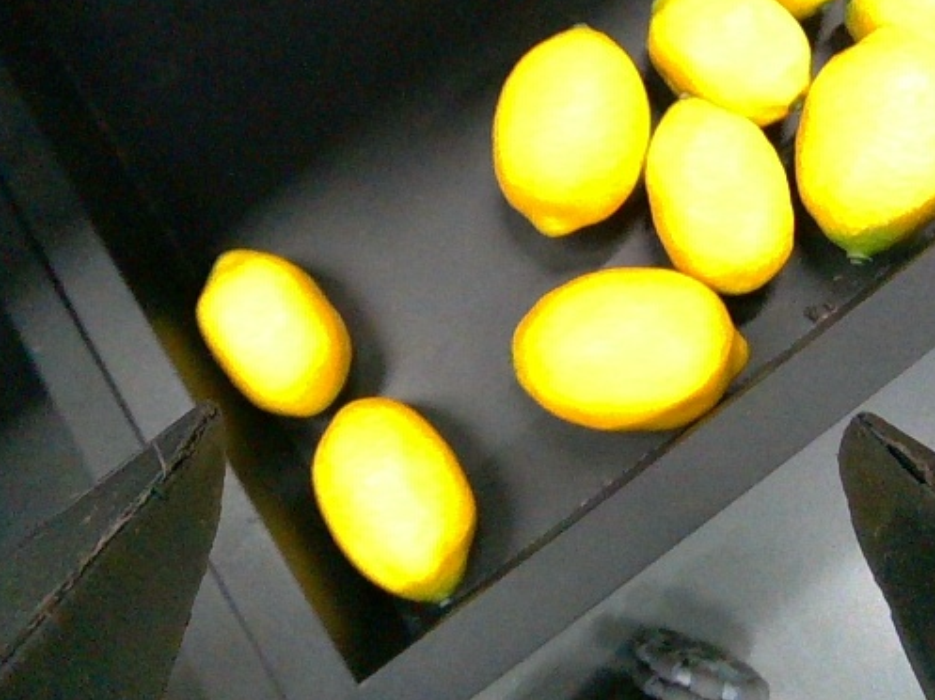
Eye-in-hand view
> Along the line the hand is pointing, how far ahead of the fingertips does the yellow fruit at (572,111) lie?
Roughly 211 millimeters ahead of the tips.
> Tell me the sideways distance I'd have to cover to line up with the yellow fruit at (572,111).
About 31 millimeters to the right.
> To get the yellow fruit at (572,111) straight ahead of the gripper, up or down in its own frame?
You'd move down.
